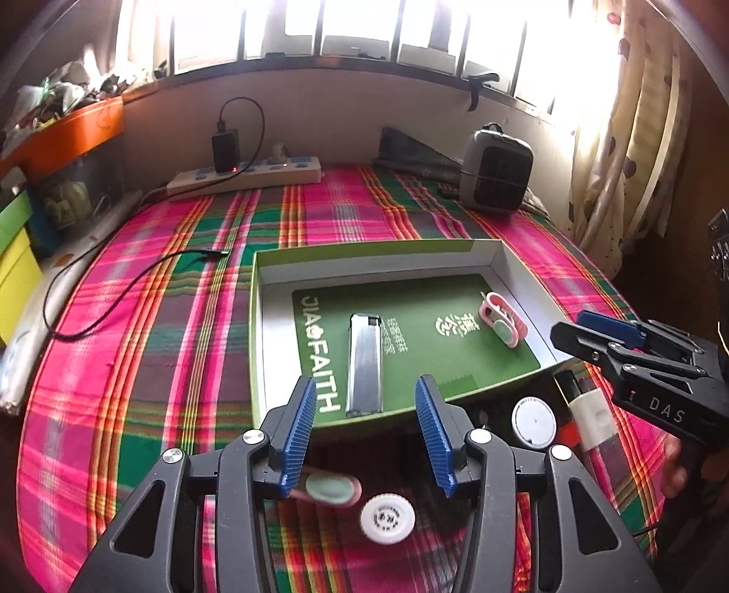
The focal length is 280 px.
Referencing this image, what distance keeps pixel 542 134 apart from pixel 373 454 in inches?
29.35

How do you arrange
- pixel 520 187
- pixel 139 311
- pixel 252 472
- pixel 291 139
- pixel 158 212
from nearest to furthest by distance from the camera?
pixel 252 472, pixel 139 311, pixel 158 212, pixel 520 187, pixel 291 139

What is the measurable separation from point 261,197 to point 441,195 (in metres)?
0.29

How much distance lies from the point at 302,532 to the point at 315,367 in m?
0.11

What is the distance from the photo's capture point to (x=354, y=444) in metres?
0.15

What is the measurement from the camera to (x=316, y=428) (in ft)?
0.40

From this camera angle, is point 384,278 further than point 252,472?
Yes

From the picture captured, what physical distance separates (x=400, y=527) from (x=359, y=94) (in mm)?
576

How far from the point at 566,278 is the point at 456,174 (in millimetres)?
287

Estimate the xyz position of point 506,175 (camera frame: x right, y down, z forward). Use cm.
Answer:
(21.9, -20.6, 35.5)

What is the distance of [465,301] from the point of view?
0.800 ft

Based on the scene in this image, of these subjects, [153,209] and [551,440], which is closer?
[551,440]

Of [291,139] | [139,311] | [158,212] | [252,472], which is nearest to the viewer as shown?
[252,472]

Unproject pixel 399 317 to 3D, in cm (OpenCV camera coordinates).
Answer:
(2.8, 0.6, 22.2)

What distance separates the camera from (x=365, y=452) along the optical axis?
148 mm

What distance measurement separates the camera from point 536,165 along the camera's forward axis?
53.8cm

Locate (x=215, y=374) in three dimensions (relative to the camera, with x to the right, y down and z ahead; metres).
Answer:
(-0.101, 0.043, 0.170)

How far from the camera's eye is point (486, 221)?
38.3 cm

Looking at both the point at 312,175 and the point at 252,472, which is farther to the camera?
the point at 312,175

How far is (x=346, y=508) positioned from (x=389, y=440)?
49mm

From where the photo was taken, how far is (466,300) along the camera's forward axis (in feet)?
0.80

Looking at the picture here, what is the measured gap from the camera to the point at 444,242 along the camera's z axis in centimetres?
25.1

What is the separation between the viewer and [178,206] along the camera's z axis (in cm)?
33.7
